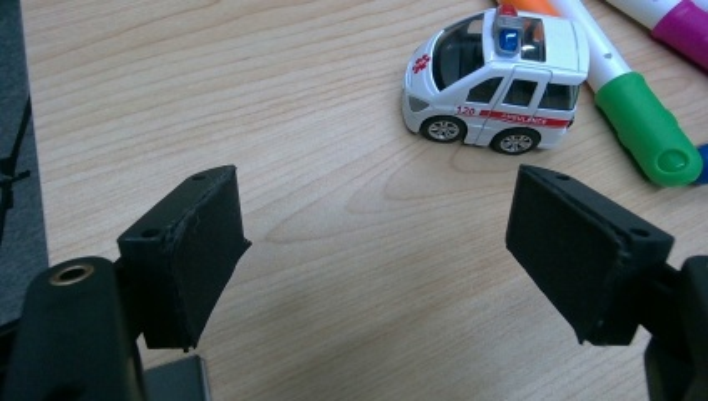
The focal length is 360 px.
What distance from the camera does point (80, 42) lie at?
0.550ft

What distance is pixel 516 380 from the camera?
11.3 centimetres

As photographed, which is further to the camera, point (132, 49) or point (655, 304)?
point (132, 49)

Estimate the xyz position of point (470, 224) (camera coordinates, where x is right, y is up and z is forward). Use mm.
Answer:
(43, -9, 134)

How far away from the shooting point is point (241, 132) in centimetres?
14.9

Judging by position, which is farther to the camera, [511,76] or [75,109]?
[75,109]

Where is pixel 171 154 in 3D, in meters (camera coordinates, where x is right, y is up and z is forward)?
(-0.073, 0.018, 0.144)

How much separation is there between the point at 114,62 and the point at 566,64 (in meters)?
0.185

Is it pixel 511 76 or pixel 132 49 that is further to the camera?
pixel 132 49

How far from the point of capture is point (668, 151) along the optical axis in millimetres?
134

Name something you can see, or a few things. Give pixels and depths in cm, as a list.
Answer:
- green-capped marker [642, 121]: 14.0 cm
- toy ambulance [495, 81]: 12.2 cm

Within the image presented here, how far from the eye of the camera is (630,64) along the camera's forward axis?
0.170m

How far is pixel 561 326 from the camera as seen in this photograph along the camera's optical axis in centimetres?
12.0

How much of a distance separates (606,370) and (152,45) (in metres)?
0.222

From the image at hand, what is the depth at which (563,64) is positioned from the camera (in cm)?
11.7

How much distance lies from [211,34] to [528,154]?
0.505ft

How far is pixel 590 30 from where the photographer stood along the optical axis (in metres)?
0.158
